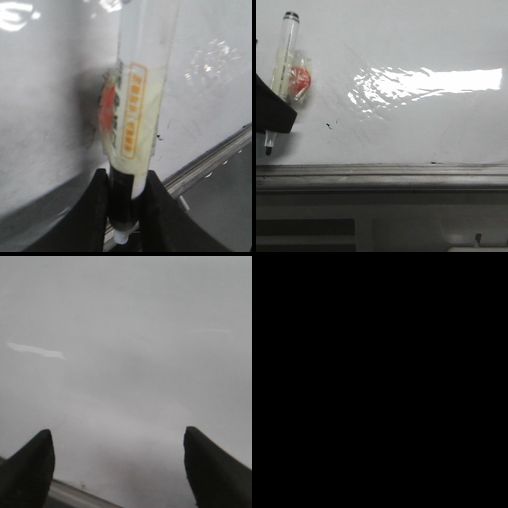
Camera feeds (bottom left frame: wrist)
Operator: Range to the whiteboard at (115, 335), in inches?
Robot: about 9.0in
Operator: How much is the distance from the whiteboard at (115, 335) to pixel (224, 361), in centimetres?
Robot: about 9.3cm
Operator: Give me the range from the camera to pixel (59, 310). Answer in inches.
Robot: about 9.5in
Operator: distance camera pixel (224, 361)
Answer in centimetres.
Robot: about 20.7cm
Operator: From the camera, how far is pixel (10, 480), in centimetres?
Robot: about 7.5cm
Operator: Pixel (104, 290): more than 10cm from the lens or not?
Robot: yes
